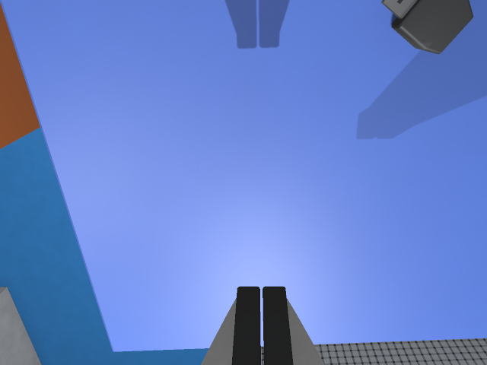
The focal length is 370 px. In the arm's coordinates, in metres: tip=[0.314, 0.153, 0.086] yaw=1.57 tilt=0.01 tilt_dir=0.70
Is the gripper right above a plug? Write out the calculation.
Plug: pixel (429, 21)
Where the gripper would land: (259, 197)
Error right in the picture ~ 0.058 m
Error up in the picture ~ 0.072 m
Picture right, in the arm's axes = (cos(yaw), sin(yaw)) = (cos(1.57), sin(1.57)) = (0.001, 1.000)
Picture up, in the arm's axes = (-sin(yaw), cos(yaw)) = (-1.000, 0.001)
Move = error right * picture right + error up * picture up = 0.058 * (0.001, 1.000) + 0.072 * (-1.000, 0.001) = (-0.072, 0.058) m
Target = tip + move = (0.314, 0.153) + (-0.072, 0.058) = (0.242, 0.211) m
Length of the move = sqrt((-0.072)**2 + 0.058**2) = 0.092 m
Lined up (within 0.02 m)? 0.092 >= 0.02, so no
